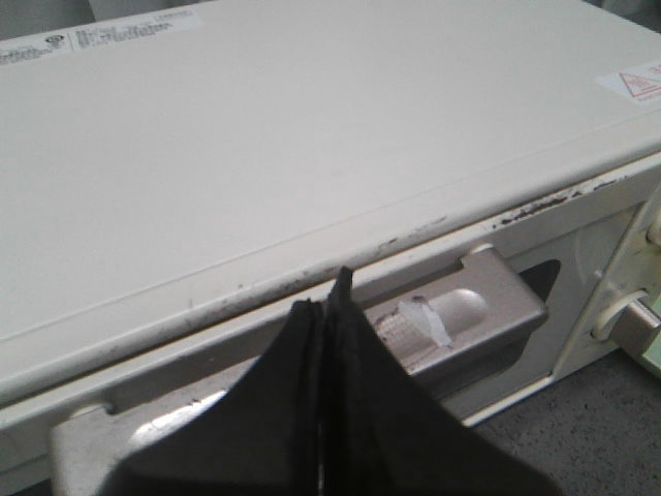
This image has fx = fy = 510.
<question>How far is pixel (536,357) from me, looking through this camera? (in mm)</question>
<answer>282 mm.</answer>
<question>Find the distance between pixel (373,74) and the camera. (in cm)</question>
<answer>21.8 cm.</answer>
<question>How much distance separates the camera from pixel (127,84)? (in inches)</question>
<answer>8.5 in.</answer>
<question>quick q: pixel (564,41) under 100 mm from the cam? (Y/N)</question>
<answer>N.</answer>
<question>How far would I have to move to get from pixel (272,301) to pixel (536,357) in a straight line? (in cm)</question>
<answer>20.3 cm.</answer>
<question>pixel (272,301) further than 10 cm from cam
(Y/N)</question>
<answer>Y.</answer>
